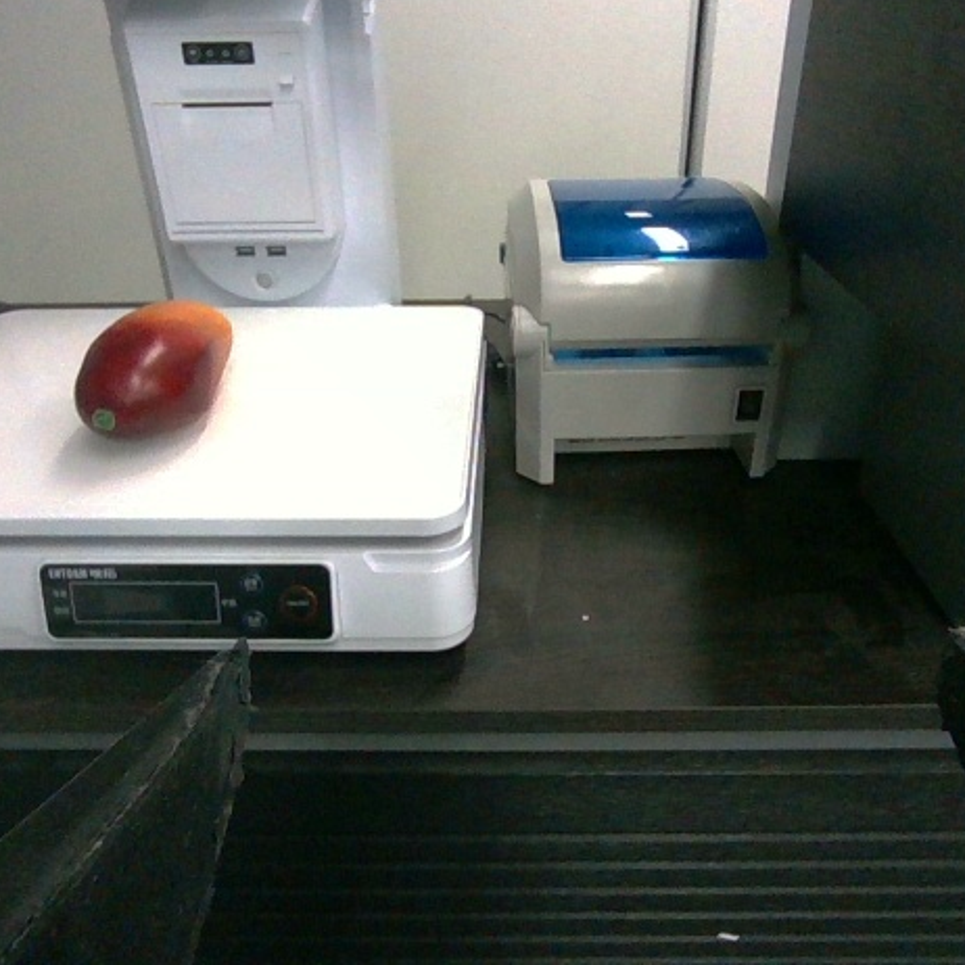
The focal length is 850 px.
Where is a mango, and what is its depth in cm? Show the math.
Position in the image: (151, 368)
Edges: (80, 369), (224, 369)
Size in the image = 224 - 80 = 144 px
Real size: about 6.7 cm
Depth = focal length * real size / size in the image = 850 * 6.7 / 144 = 39.5 cm
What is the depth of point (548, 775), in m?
0.405
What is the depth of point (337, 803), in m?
0.410
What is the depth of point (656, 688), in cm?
39.9
